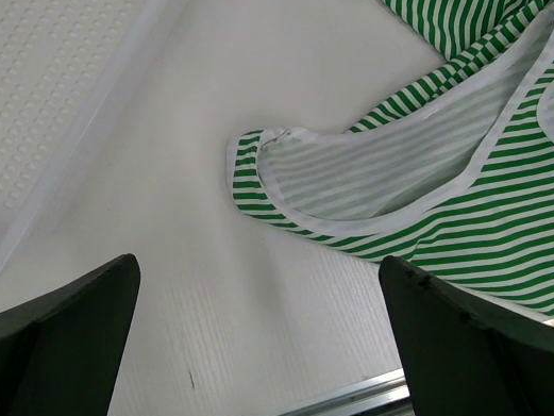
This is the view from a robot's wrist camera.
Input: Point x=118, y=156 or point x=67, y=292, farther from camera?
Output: point x=118, y=156
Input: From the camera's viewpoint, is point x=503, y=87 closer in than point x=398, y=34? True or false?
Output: true
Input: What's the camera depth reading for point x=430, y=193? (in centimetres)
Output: 31.5
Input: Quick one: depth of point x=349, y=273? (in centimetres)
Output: 34.3
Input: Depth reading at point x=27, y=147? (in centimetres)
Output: 35.8
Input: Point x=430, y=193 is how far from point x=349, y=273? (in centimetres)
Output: 9.1
